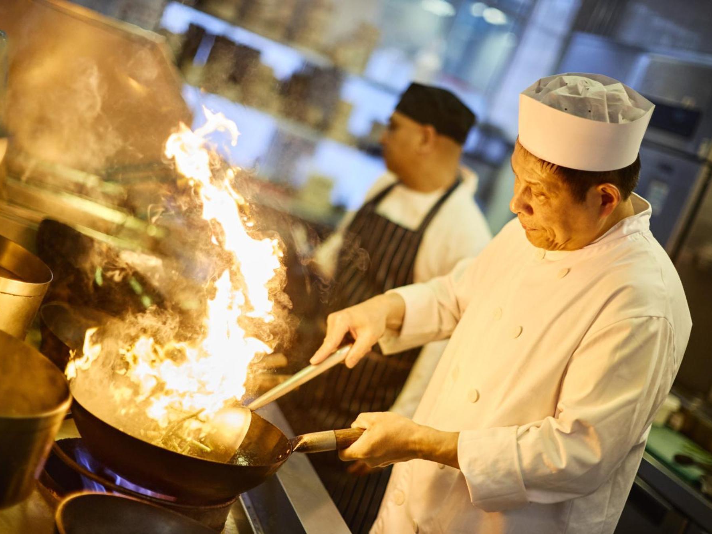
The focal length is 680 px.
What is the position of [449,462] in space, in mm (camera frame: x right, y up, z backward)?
(222, -465, -1627)

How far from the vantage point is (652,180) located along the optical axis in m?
4.07

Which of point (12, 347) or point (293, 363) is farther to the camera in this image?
point (293, 363)

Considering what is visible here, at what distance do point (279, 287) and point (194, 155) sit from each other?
0.67 metres

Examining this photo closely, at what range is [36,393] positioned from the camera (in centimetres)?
115

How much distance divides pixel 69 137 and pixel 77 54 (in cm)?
37

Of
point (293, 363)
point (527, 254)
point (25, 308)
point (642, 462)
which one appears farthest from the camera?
point (642, 462)

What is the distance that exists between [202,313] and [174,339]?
20cm

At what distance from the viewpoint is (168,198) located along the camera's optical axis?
10.1 ft

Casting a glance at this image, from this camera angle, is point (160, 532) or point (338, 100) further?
point (338, 100)

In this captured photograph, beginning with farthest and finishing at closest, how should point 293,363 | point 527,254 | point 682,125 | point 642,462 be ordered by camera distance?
point 682,125 > point 642,462 > point 293,363 > point 527,254

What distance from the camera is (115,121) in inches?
109

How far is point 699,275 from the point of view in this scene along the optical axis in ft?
12.9

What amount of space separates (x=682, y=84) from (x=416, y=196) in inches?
76.1

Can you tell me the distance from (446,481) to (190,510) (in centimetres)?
73

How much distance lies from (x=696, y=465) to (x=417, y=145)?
200 centimetres

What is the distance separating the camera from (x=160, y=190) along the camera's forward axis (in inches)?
119

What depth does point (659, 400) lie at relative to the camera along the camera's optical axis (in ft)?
5.32

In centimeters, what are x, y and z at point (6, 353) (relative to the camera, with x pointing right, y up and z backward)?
(-61, -15, -120)

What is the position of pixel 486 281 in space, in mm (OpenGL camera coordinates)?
(399, -45, -2088)

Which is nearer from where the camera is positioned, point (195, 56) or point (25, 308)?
point (25, 308)

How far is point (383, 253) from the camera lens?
3140 mm

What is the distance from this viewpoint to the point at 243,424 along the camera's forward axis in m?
1.60
